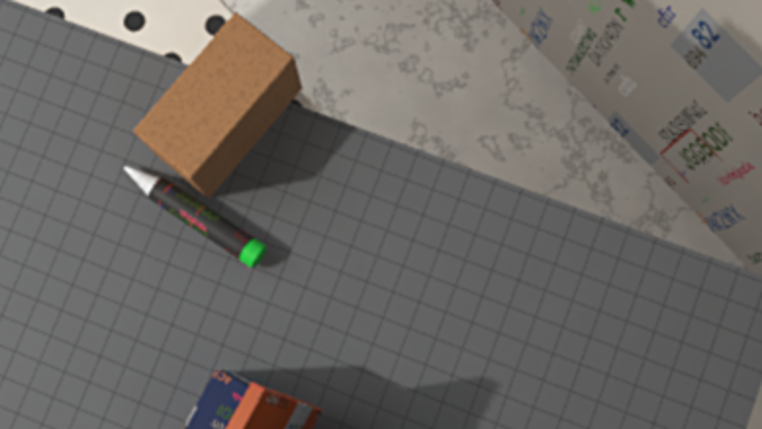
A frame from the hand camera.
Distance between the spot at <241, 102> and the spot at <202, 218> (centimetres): 7
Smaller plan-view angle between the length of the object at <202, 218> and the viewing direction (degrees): 56
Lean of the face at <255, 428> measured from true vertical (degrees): 16
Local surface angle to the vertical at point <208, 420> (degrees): 90
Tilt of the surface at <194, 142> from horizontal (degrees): 0
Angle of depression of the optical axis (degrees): 80
